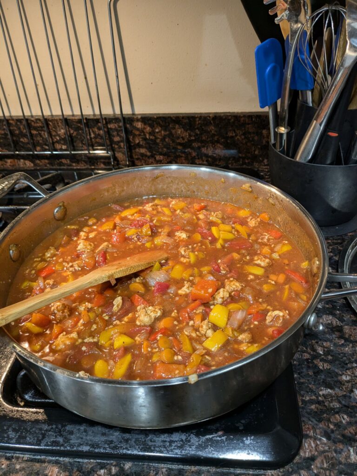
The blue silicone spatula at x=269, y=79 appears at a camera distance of 669 mm.
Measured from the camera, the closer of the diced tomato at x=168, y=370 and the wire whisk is the diced tomato.
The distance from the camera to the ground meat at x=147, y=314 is 585 mm.
